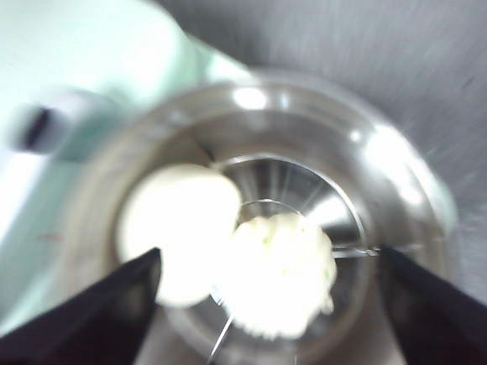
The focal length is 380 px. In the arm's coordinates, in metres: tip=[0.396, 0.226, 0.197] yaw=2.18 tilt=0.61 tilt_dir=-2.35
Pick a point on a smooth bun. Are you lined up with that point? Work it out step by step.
Smooth bun: at (181, 226)
Spot straight below the gripper: (282, 257)
Gap right in the image ≈ -0.041 m
Gap up in the image ≈ 0.011 m
Image right, in the arm's axes = (cos(yaw), sin(yaw)) = (cos(2.18), sin(2.18)) = (-0.572, 0.820)
Image up, in the arm's axes = (-sin(yaw), cos(yaw)) = (-0.820, -0.572)
Move = gap right × image right + gap up × image up = -0.041 × (-0.572, 0.820) + 0.011 × (-0.820, -0.572) = (0.014, -0.040) m
Target = tip + move = (0.396, 0.226) + (0.014, -0.040) = (0.410, 0.186) m
Distance to move = √(0.014² + (-0.040)²) = 0.042 m
Lined up (within 0.02 m)? 0.042 ≥ 0.02, so no
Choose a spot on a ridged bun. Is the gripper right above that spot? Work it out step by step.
Ridged bun: at (283, 273)
Spot straight below the gripper: (282, 257)
Gap right in the image ≈ 0.000 m
Gap up in the image ≈ -0.006 m
Image right, in the arm's axes = (cos(yaw), sin(yaw)) = (cos(2.18), sin(2.18)) = (-0.572, 0.820)
Image up, in the arm's axes = (-sin(yaw), cos(yaw)) = (-0.820, -0.572)
Move = gap right × image right + gap up × image up = 0.000 × (-0.572, 0.820) + (-0.006) × (-0.820, -0.572) = (0.005, 0.003) m
Target = tip + move = (0.396, 0.226) + (0.005, 0.003) = (0.401, 0.229) m
Distance to move = √(0.005² + 0.003²) = 0.006 m
Lined up (within 0.02 m)? 0.006 < 0.02, so yes
